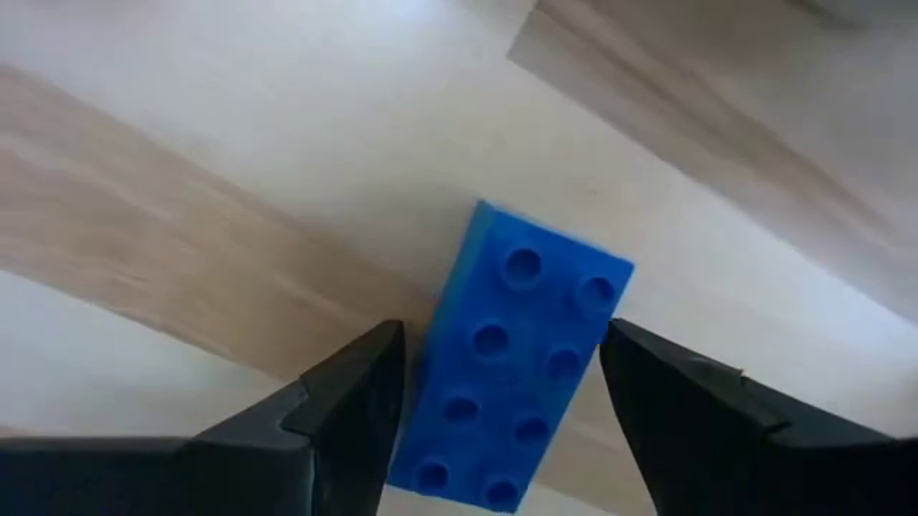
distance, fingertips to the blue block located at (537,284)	2.1 centimeters
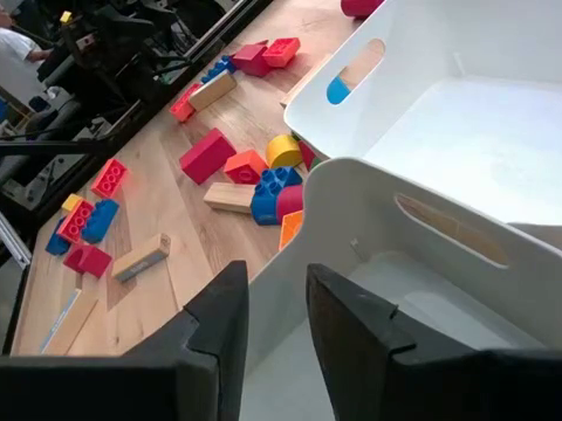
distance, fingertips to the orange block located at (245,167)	26.2 centimeters
